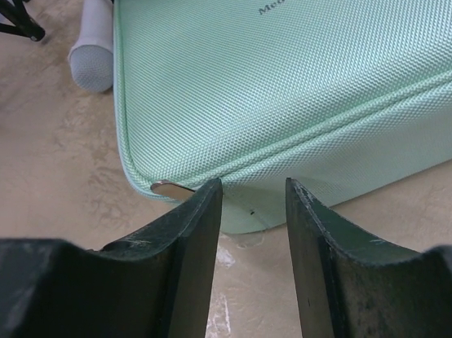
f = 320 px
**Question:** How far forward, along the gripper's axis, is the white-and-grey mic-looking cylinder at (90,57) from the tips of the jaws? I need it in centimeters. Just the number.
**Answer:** 19.1

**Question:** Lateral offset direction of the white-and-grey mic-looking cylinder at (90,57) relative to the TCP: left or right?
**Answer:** left

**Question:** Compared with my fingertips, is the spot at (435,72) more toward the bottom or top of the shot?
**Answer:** top

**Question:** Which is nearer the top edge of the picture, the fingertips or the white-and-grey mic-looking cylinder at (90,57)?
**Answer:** the white-and-grey mic-looking cylinder at (90,57)

